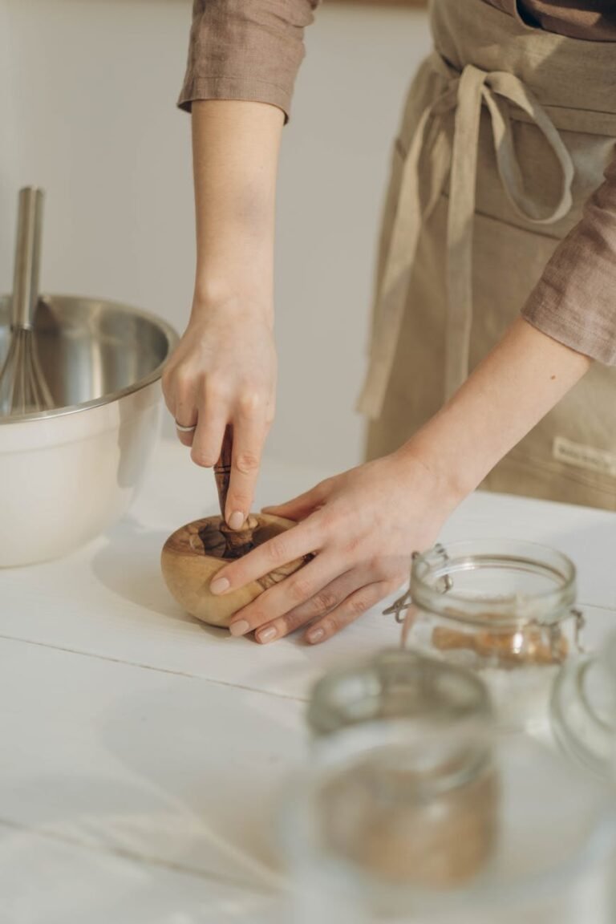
Distance (the surface at (257, 107), the blurred glass jar in foreground at (429, 772)):
0.609 m
the apron tie at (458, 213) depth from viewpoint:
1.444 m
Euclidean distance the jar metal clasp at (408, 595) to the glass jar at (496, 619):
0.151 m
the glass jar at (496, 619) depth (from camera):
0.969 m
extra camera distance the surface at (476, 585) compared to the blurred glass jar in foreground at (429, 772):
0.258 m
the jar metal clasp at (408, 595) range from camera:
1.114 m
estimated depth of the surface at (257, 107):
1.248 m
